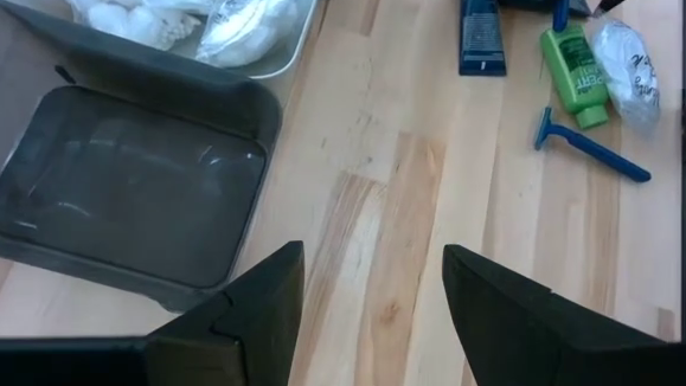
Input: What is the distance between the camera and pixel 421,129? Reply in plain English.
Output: Pixel 421,129 has a depth from the camera of 0.330 m.
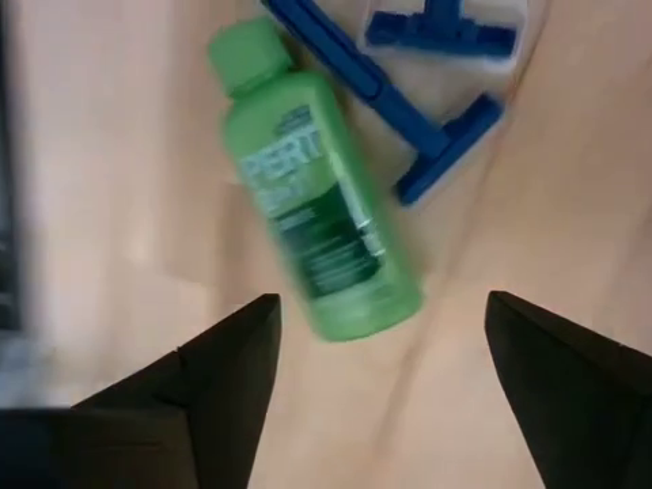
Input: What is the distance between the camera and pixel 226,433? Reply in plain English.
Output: Pixel 226,433 has a depth from the camera of 0.072 m.
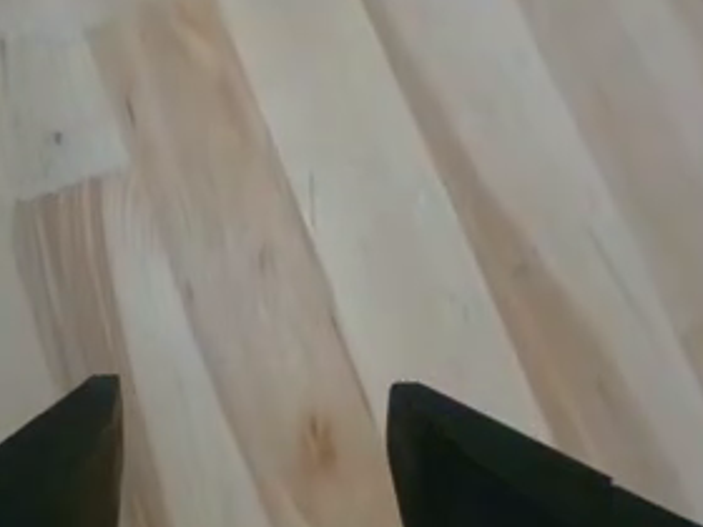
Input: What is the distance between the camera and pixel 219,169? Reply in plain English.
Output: Pixel 219,169 has a depth from the camera of 0.249 m.
